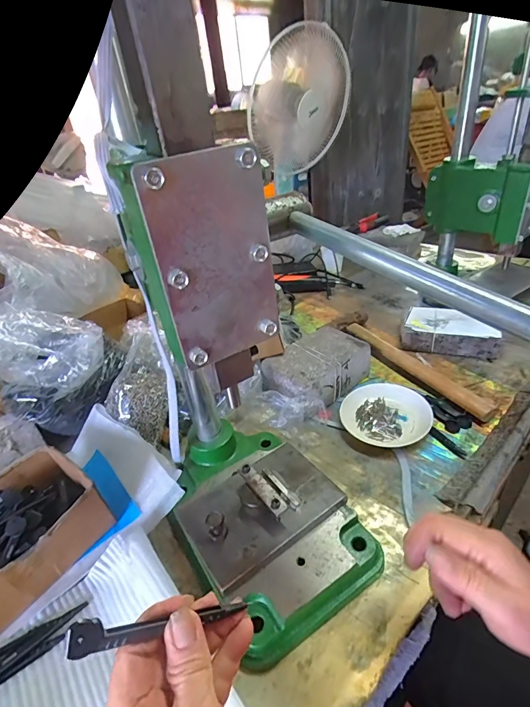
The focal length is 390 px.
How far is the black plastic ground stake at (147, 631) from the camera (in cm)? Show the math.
Endpoints: (66, 648), (245, 602)
Actual span ≈ 10.1 cm
Span in the image = sqrt((245 - 66)^2 + (648 - 602)^2) = 185 px
Depth = focal length * actual span / span in the image = 390 * 10.1 / 185 = 21.3 cm
